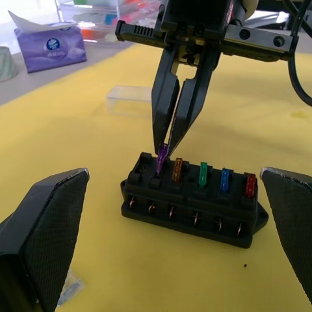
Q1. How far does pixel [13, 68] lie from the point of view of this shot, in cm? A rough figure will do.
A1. 46 cm.

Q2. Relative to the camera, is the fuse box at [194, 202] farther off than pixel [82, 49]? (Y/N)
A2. N.

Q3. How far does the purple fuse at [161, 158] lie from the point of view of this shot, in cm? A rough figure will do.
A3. 19 cm.

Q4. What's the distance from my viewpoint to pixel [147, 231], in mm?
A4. 185 mm.

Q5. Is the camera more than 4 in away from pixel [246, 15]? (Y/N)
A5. Y.

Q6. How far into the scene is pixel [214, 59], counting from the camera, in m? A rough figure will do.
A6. 0.16 m.

